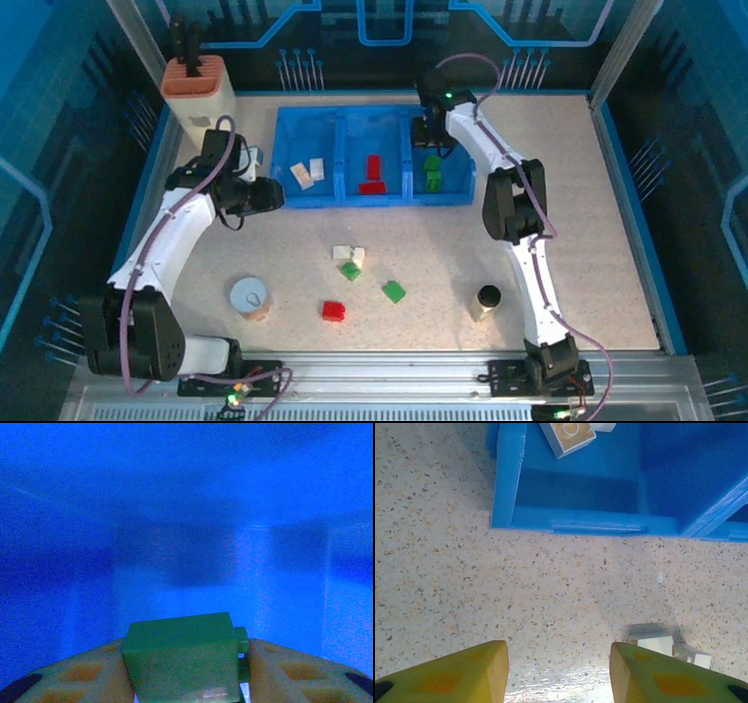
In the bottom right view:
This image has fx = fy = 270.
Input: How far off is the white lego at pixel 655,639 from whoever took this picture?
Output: 25.8 centimetres
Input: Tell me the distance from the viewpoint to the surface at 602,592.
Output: 25.4 centimetres
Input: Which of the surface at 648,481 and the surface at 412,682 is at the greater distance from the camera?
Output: the surface at 648,481
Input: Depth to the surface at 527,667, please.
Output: 23.5 centimetres
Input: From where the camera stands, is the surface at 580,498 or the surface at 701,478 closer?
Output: the surface at 701,478
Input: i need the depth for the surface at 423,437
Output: 20.0 centimetres
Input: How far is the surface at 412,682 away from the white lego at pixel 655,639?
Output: 23.4 centimetres
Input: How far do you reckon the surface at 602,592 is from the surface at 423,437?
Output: 19.6 centimetres
